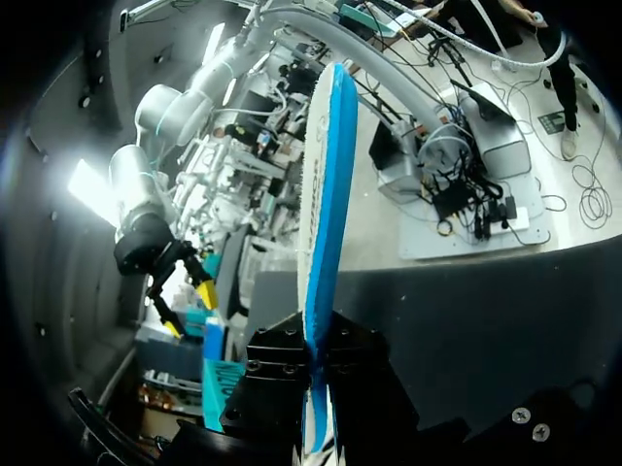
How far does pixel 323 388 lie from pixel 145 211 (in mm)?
341

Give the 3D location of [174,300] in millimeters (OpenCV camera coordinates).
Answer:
(-3659, 1590, 4191)

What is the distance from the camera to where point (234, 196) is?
11.875 ft

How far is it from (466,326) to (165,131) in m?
0.648

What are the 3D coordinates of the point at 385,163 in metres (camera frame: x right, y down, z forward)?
(0.355, -0.390, 0.975)

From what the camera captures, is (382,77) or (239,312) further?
(239,312)

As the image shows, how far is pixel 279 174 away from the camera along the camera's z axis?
84.75 inches

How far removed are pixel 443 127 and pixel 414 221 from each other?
0.518m

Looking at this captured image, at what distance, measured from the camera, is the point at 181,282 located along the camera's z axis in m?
4.402

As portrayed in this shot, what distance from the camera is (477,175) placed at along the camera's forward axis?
702mm

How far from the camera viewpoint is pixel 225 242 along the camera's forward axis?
2.540m

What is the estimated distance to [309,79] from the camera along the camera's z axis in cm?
285.2

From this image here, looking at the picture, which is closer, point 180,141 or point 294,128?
point 180,141

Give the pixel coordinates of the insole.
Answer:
(326, 242)

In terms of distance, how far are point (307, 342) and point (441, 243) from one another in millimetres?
958

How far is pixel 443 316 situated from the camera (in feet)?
0.616

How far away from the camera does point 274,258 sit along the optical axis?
154.2 centimetres

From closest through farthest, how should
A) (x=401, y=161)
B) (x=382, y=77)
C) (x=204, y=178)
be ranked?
1. (x=382, y=77)
2. (x=401, y=161)
3. (x=204, y=178)
